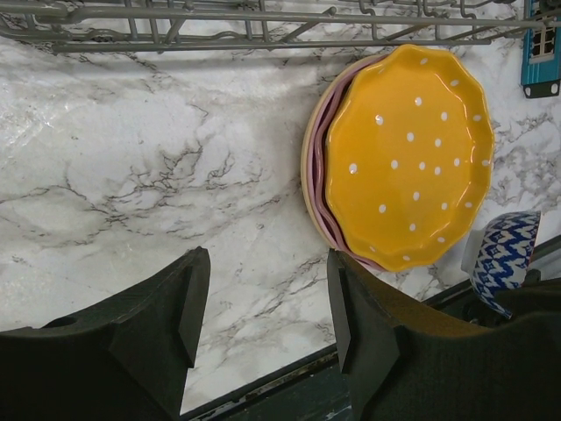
(1) Suppose the picture is rotated 270 degrees clockwise. Is the rack near (102, 25) then in the bottom or top half?
(A) top (B) bottom
Solution: B
(2) If only the right half of the picture were blacked out, would the orange plate near (409, 136) be mostly blacked out too?
(A) yes (B) no
Solution: A
